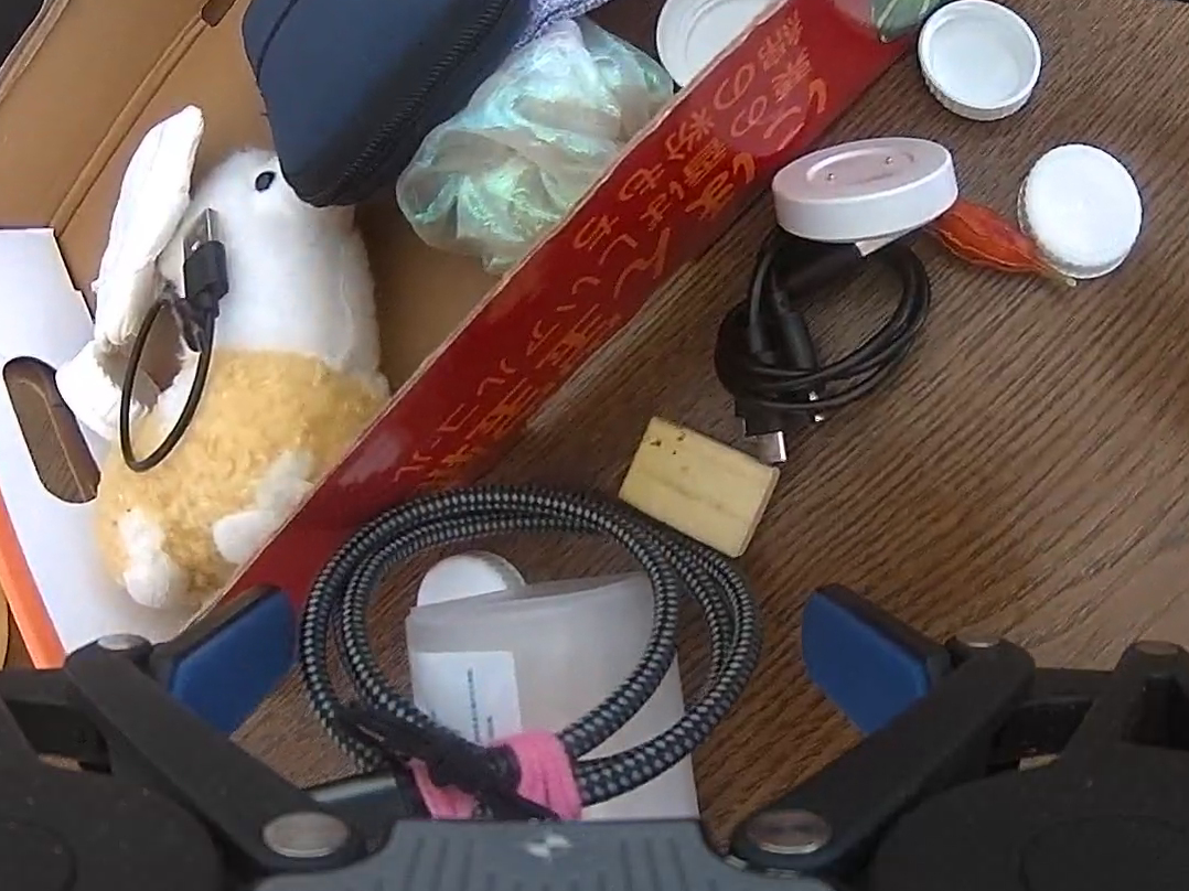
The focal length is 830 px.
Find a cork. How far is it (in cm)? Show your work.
Pixel: (698, 481)
Edges: (634, 453), (761, 517)
Size in the image = sqrt((761 - 634)**2 + (517 - 453)**2) = 142 px
True size ~ 3.2 cm
Distance = focal length * true size / size in the image = 830 * 3.2 / 142 = 18.7 cm
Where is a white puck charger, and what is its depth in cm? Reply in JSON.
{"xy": [864, 184], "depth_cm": 15.3}
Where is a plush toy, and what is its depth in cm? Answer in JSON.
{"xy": [257, 404], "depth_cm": 18.3}
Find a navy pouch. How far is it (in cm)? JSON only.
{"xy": [378, 41], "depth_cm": 16.4}
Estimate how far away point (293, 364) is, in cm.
19.0
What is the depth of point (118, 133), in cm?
30.1
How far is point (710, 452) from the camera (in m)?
0.181
